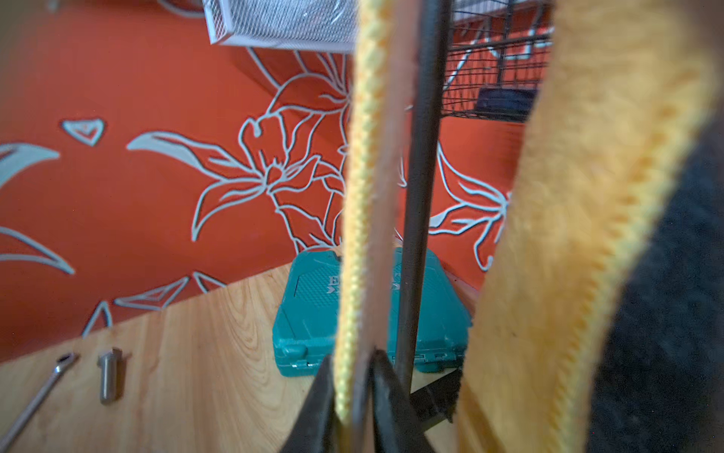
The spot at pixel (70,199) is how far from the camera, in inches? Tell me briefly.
In camera coordinates, the spot at pixel (70,199) has a depth of 14.1 in.
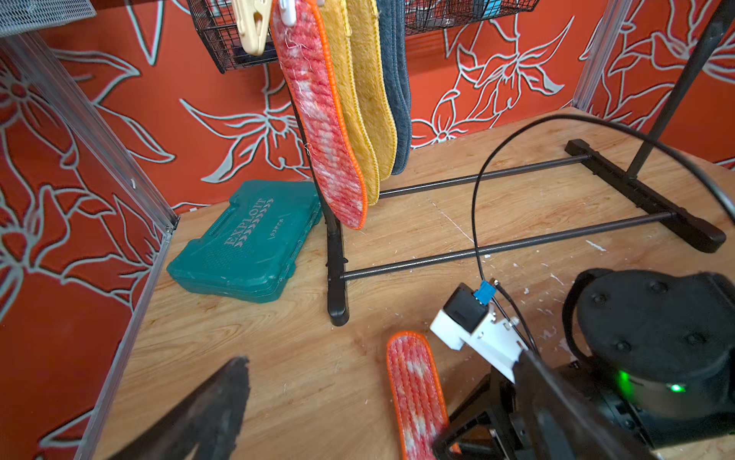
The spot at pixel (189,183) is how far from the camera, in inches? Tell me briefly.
In camera coordinates, the spot at pixel (189,183) has a depth of 22.3 in.
